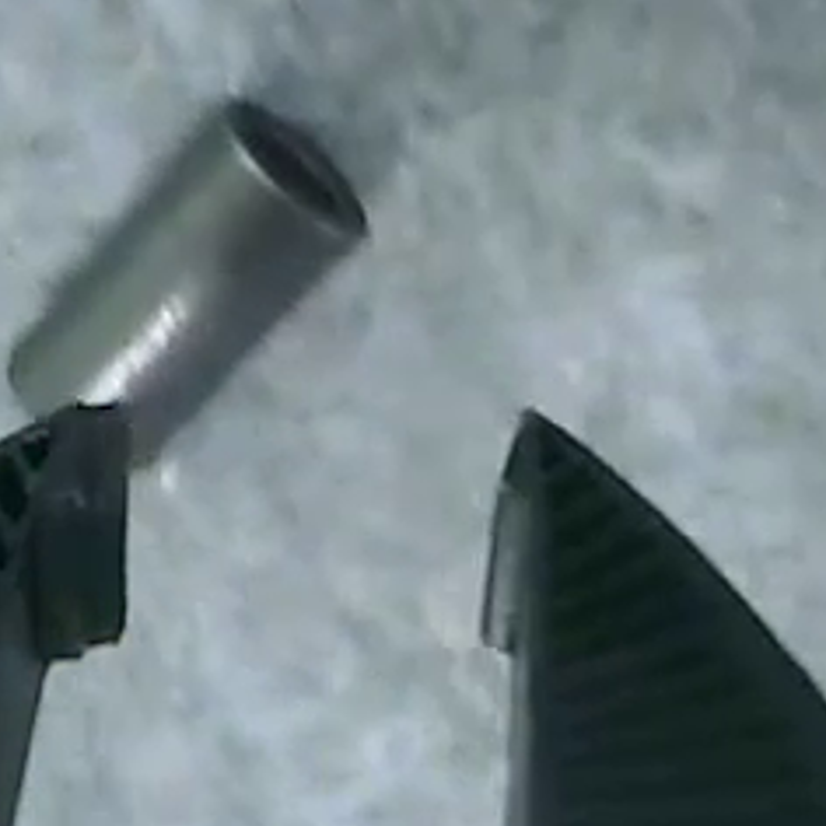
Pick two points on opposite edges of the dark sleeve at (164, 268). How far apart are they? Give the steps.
True size ~ 1.7 cm
Endpoints: (115, 221), (249, 349)
Size in pixels = sqrt((249 - 115)**2 + (349 - 221)**2) = 185 px
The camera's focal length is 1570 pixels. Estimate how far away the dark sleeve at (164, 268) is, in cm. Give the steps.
Depth = focal length * true size / size in pixels = 1570 * 1.7 / 185 = 14.4 cm
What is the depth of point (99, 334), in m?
0.144
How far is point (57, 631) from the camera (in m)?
0.117
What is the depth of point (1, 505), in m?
0.117
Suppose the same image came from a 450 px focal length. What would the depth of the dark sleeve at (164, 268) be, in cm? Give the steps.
Depth = focal length * true size / size in pixels = 450 * 1.7 / 185 = 4.1 cm
